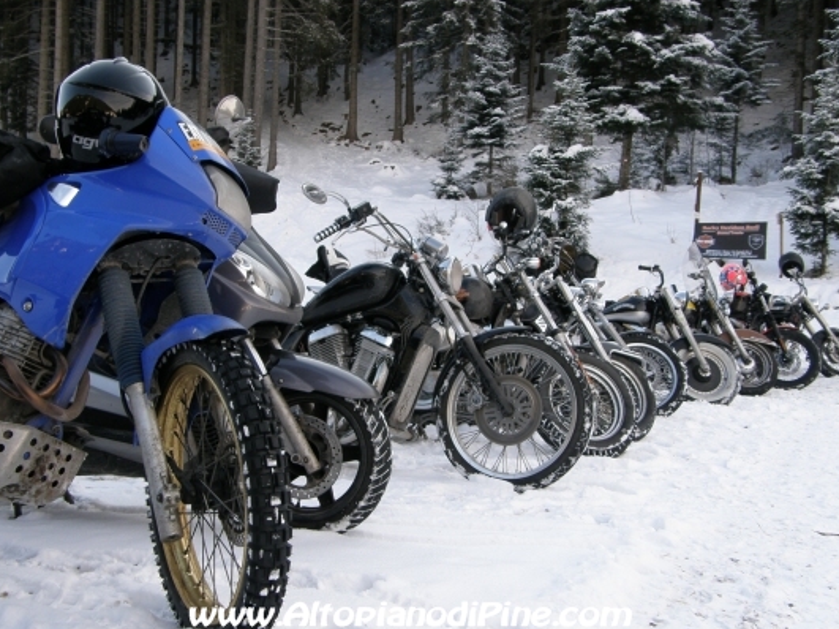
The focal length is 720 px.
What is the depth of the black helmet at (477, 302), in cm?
490.2
